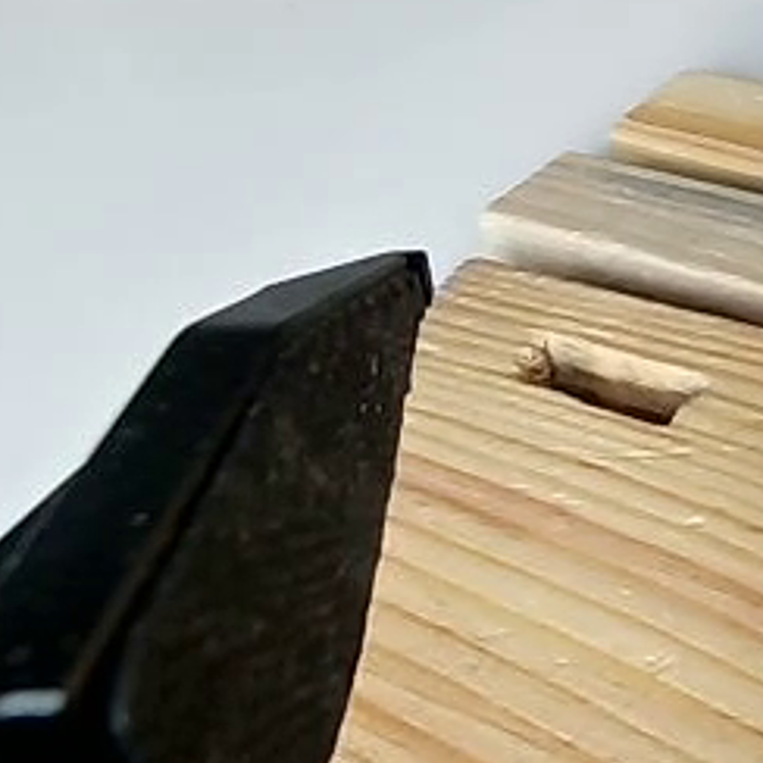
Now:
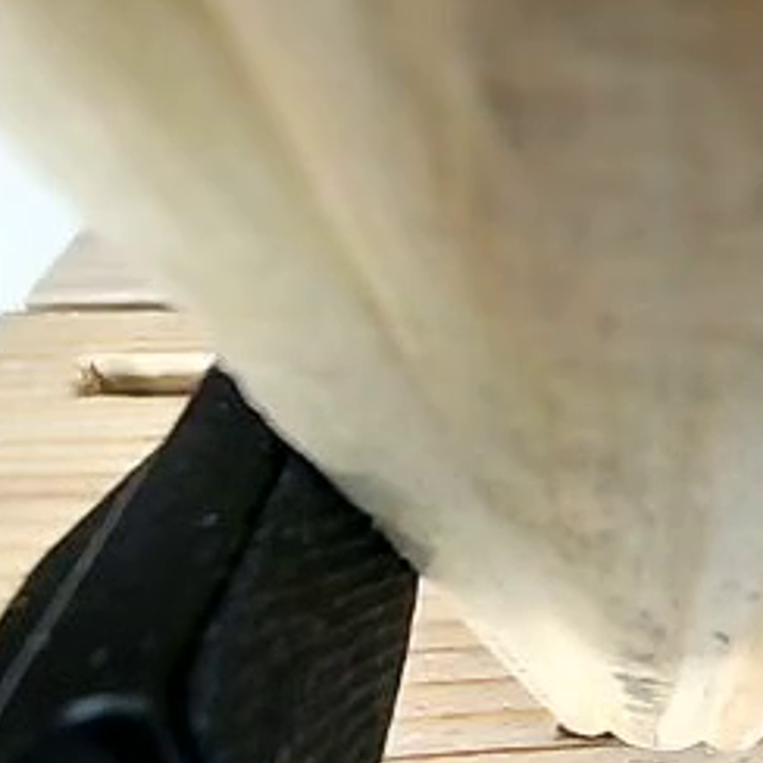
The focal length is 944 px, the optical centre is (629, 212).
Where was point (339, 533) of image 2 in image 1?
on the gripper
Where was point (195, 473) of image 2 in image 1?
on the gripper
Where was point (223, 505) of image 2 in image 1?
on the gripper
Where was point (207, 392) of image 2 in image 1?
on the gripper
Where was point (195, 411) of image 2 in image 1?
on the gripper
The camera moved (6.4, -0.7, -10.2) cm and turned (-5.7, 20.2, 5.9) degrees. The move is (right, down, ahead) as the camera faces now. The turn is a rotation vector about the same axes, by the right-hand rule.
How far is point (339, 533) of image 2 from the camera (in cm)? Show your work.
In image 1: it moves with the camera, so can't triangulate
Depth by eye ≈ 6.7 cm
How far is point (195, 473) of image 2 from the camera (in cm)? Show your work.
In image 1: it moves with the camera, so can't triangulate
Depth by eye ≈ 6.4 cm
